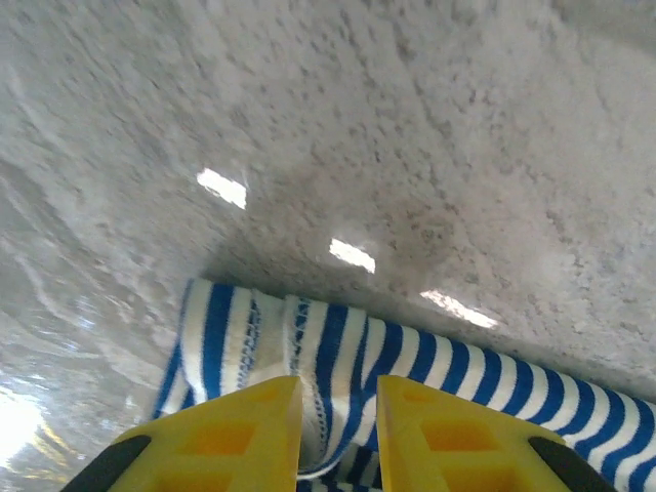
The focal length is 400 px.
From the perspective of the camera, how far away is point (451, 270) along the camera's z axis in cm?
9.3

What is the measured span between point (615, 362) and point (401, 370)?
0.059 metres

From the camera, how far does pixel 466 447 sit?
0.227 feet

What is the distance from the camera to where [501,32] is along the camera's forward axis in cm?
6.6

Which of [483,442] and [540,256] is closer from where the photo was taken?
[483,442]

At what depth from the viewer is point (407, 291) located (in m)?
0.097

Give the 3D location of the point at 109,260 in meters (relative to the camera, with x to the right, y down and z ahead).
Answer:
(-0.055, 0.003, 0.097)

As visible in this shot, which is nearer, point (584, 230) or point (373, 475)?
point (584, 230)

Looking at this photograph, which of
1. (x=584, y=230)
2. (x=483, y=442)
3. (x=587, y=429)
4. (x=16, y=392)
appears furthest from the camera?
(x=16, y=392)

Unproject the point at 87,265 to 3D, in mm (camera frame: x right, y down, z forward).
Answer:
(-61, 5, 99)

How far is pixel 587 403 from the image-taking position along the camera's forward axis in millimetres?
106

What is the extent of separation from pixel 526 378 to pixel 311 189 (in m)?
0.074

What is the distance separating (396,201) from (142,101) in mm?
53

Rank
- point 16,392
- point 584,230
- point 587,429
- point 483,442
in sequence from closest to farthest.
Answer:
point 483,442, point 584,230, point 587,429, point 16,392

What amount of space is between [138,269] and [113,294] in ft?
0.042

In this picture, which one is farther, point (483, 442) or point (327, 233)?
point (327, 233)

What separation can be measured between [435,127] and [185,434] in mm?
69

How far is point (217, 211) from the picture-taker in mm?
88

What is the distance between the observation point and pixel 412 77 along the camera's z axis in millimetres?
71

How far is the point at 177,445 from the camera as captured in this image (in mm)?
62

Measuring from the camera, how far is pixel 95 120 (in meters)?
0.078

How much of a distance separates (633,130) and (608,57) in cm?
1.5

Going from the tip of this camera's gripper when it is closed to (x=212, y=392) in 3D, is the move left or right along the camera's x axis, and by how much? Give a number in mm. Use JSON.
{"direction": "left", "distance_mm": 30}

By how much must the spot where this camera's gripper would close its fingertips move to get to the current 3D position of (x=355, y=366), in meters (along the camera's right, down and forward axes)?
(0.004, -0.006, 0.003)

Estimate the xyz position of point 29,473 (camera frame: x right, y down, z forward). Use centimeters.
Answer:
(-12.1, 9.0, 15.8)

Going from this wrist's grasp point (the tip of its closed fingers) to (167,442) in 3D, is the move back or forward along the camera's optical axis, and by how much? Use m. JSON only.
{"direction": "back", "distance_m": 0.031}

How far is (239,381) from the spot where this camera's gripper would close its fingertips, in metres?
0.024
